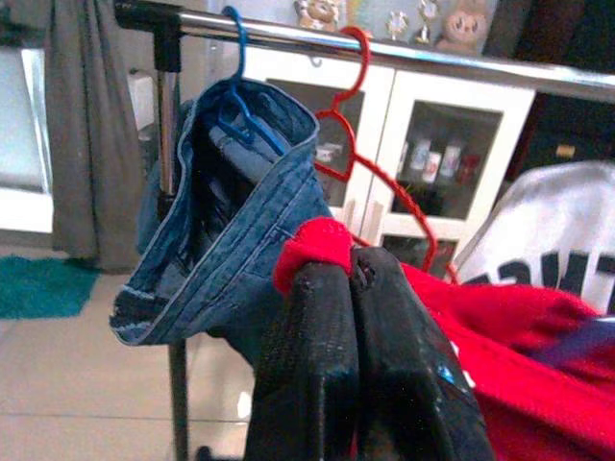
Determine the distance from the point at (x=539, y=376) to the point at (x=402, y=280). (in cm) Answer in a sentence.
=> The vector from the point at (x=539, y=376) to the point at (x=402, y=280) has a length of 6.0 centimeters.
Is the distance from the camera to the point at (x=243, y=125) greater than the distance to the point at (x=33, y=90)? Answer yes or no.
=> No
So how far away from us is the point at (x=539, y=376) in this picture in cm? Answer in a sentence.
=> From the lens, the point at (x=539, y=376) is about 10.4 centimeters away.
